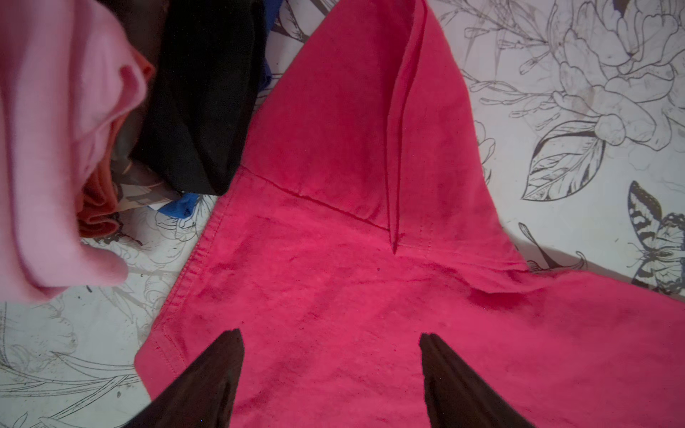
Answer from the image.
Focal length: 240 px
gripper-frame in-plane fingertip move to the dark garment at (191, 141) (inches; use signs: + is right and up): [-2.9, 2.4]
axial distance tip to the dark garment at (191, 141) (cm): 6.8
